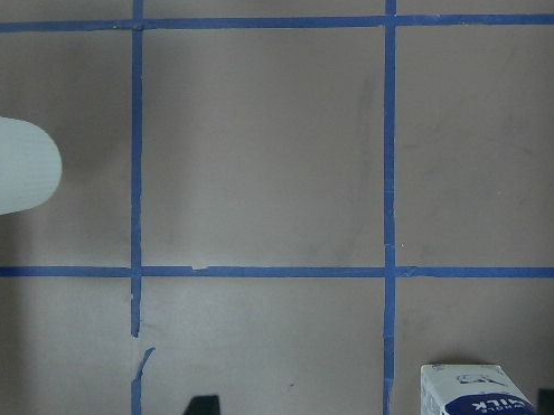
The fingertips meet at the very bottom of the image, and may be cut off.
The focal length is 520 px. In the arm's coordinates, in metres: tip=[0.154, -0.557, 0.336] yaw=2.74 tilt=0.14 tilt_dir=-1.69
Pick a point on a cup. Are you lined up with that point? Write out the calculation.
Cup: at (17, 154)
Going straight down, the gripper lands at: (365, 291)
Error right in the picture ≈ -0.272 m
Error up in the picture ≈ 0.121 m
Picture right, in the arm's axes = (cos(yaw), sin(yaw)) = (cos(2.74), sin(2.74)) = (-0.920, 0.391)
Picture up, in the arm's axes = (-sin(yaw), cos(yaw)) = (-0.391, -0.920)
Move = error right × picture right + error up × picture up = -0.272 × (-0.920, 0.391) + 0.121 × (-0.391, -0.920) = (0.203, -0.218) m
New position = tip + move = (0.154, -0.557) + (0.203, -0.218) = (0.357, -0.775) m
Distance to move = √(0.203² + (-0.218)²) = 0.298 m
Lined up (within 0.02 m)? 0.298 ≥ 0.02, so no
